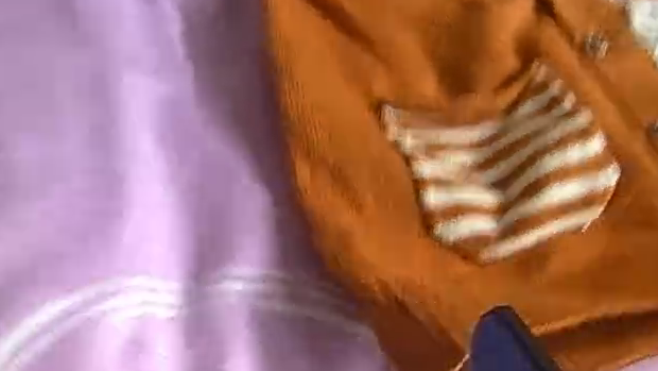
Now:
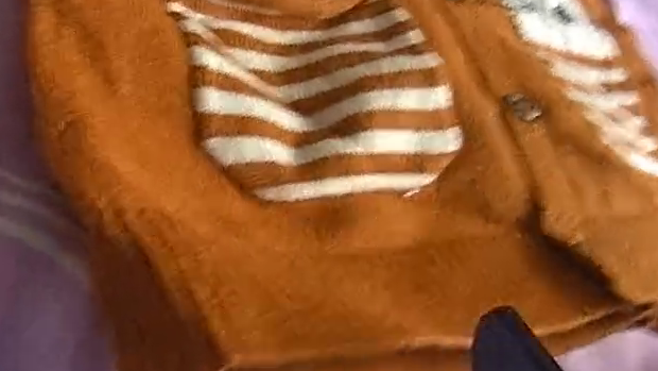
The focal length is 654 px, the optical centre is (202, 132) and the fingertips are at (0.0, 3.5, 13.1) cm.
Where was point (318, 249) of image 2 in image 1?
[526, 283]
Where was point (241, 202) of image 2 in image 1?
[466, 266]
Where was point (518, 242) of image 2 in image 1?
out of view
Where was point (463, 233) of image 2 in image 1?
[630, 244]
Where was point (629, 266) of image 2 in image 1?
out of view
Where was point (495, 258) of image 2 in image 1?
[657, 255]
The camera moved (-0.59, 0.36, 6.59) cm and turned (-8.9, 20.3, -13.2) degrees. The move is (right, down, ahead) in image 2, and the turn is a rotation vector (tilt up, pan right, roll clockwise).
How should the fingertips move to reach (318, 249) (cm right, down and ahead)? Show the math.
In image 1: (526, 283)
Lens distortion: too large to triangulate
Estimated depth ≈ 14.7 cm
Right of the camera = (x − centre x) × depth ÷ focal length = (318 − 202) × 14.7 ÷ 654 = 2.6 cm
Down from the camera = (y − centre y) × depth ÷ focal length = (249 − 132) × 14.7 ÷ 654 = 2.6 cm
From the fingertips = (right, down, depth) − fingertips = (2.6, 2.6, 14.7) − (0.0, 3.5, 13.1) = (2.6, -0.9, 1.6) cm
If I closed now, would that point be between the fingertips? no
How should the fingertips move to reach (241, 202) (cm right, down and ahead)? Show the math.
In image 1: (466, 266)
Lens distortion: too large to triangulate
Estimated depth ≈ 14.8 cm
Right of the camera = (x − centre x) × depth ÷ focal length = (241 − 202) × 14.8 ÷ 654 = 0.9 cm
Down from the camera = (y − centre y) × depth ÷ focal length = (202 − 132) × 14.8 ÷ 654 = 1.6 cm
From the fingertips = (right, down, depth) − fingertips = (0.9, 1.6, 14.8) − (0.0, 3.5, 13.1) = (0.9, -1.9, 1.7) cm
If I closed now, would that point be between the fingertips? no
